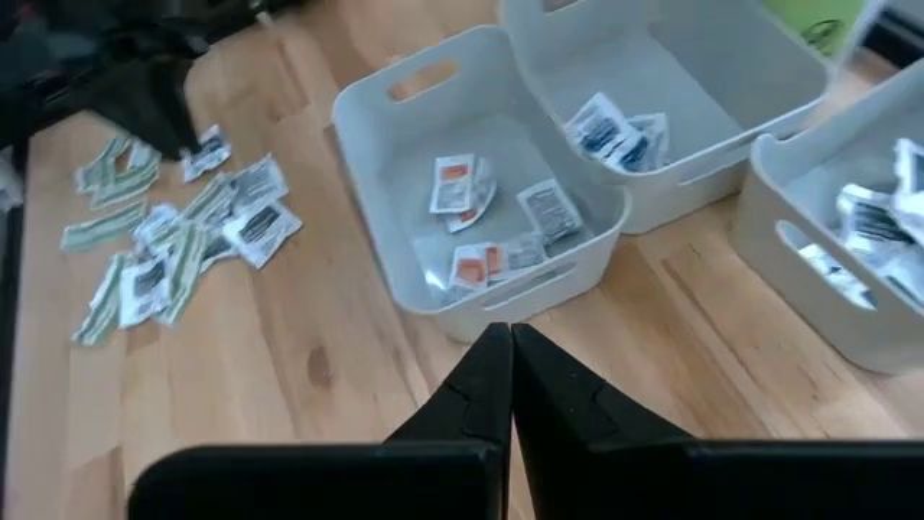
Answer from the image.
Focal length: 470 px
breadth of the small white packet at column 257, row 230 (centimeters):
5.2
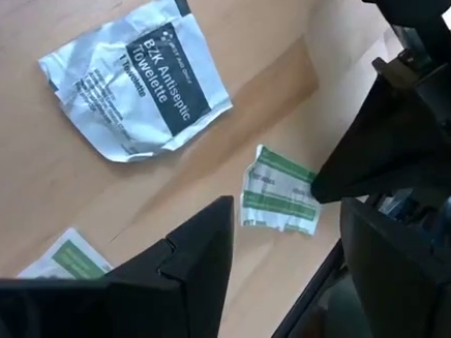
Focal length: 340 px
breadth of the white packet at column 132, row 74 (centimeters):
5.5
